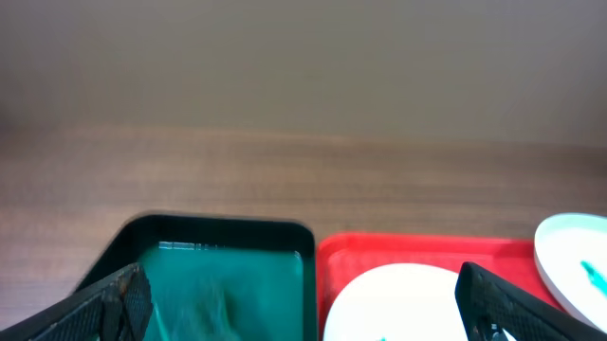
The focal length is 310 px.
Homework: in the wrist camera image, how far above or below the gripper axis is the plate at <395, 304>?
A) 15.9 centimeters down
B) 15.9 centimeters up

A

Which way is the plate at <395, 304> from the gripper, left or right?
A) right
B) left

A

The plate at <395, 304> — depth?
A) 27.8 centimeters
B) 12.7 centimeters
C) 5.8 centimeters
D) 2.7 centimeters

A

